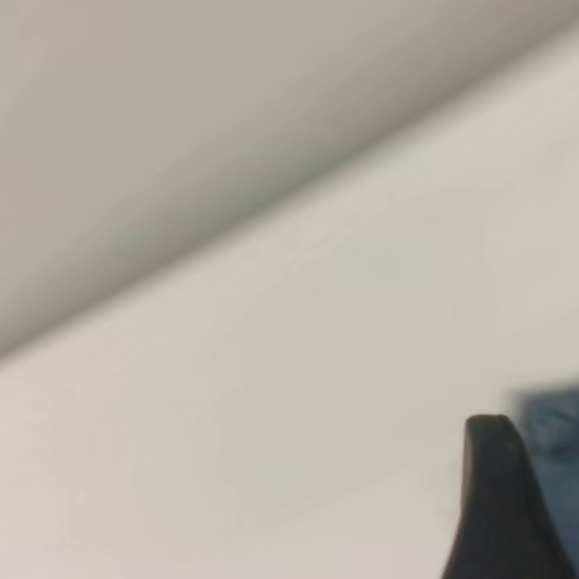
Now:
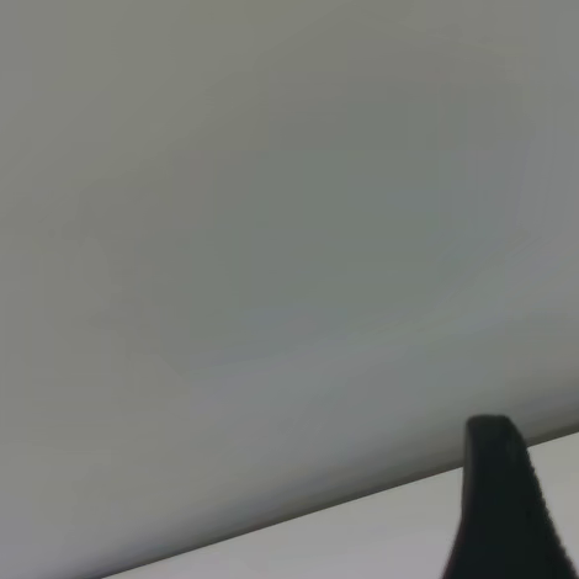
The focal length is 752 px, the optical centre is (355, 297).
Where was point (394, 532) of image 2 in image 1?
[183, 290]
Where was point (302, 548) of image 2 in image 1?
[65, 329]
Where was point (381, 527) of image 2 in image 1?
[165, 286]
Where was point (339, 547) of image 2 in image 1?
[113, 320]
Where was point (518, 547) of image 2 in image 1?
on the gripper
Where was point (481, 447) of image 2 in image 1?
on the gripper
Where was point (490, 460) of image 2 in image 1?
on the gripper
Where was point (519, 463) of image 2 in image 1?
on the gripper
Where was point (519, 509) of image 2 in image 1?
on the gripper
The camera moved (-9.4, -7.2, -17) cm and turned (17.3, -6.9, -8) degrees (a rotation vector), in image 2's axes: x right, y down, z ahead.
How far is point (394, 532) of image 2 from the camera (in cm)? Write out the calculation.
Match in image 1: (183, 290)
Lens distortion: small
Corrected for the turn = (183, 290) rotated by (-17.3, 6.9, 8) degrees = (258, 502)
Parallax in x = 258 − 394 = -136 px
Pixels from centre = 258 − 355 = -97 px
Depth = (focal length × move right − pixels from centre × move ahead) ÷ parallax = (752 × (-9.4) − (-97) × (-17)) ÷ (-136) = (-7068.8 − 1649) ÷ (-136) = -8717.8 ÷ (-136) = 64.1 cm
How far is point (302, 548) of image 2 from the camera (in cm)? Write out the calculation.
Match in image 1: (65, 329)
Lens distortion: small
Corrected for the turn = (65, 329) rotated by (-17.3, 6.9, 8) degrees = (136, 524)
Parallax in x = 136 − 302 = -166 px
Pixels from centre = 136 − 355 = -219 px
Depth = (focal length × move right − pixels from centre × move ahead) ÷ parallax = (752 × (-9.4) − (-219) × (-17)) ÷ (-166) = (-7068.8 − 3723) ÷ (-166) = -10791.8 ÷ (-166) = 65.0 cm
